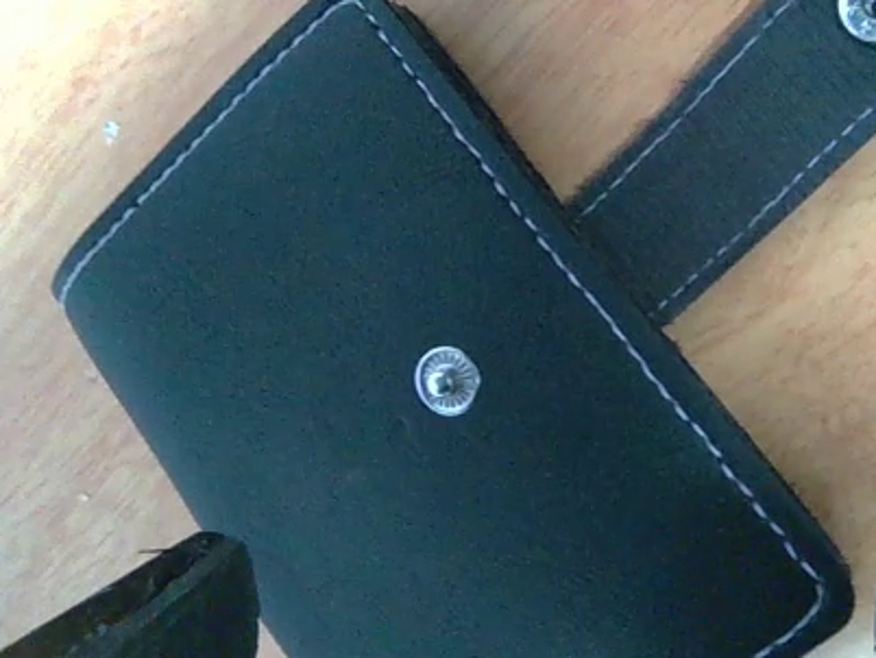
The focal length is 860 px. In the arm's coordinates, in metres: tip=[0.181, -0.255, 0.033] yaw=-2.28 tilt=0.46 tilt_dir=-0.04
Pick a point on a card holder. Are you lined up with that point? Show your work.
Card holder: at (532, 558)
Where the gripper would land: (595, 543)
Offset right in the picture ≈ -0.009 m
Offset up in the picture ≈ -0.004 m
Picture right, in the arm's axes = (cos(yaw), sin(yaw)) = (cos(-2.28), sin(-2.28)) = (-0.651, -0.759)
Picture up, in the arm's axes = (-sin(yaw), cos(yaw)) = (0.759, -0.651)
Move = offset right * picture right + offset up * picture up = -0.009 * (-0.651, -0.759) + (-0.004) * (0.759, -0.651) = (0.003, 0.009) m
Target = tip + move = (0.181, -0.255) + (0.003, 0.009) = (0.184, -0.246) m
Distance to move = sqrt(0.003^2 + 0.009^2) = 0.009 m
Lined up (within 0.02 m)? 0.009 < 0.02, so yes
